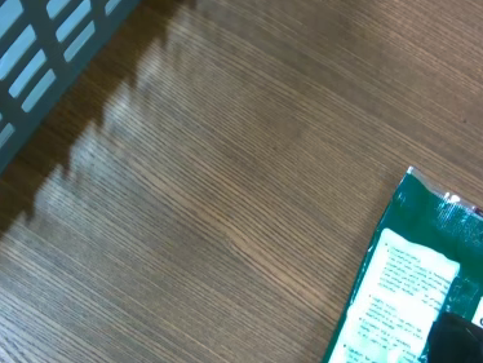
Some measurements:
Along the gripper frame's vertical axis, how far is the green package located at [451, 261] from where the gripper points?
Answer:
down 8.5 centimeters
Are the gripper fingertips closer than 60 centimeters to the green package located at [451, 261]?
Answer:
yes
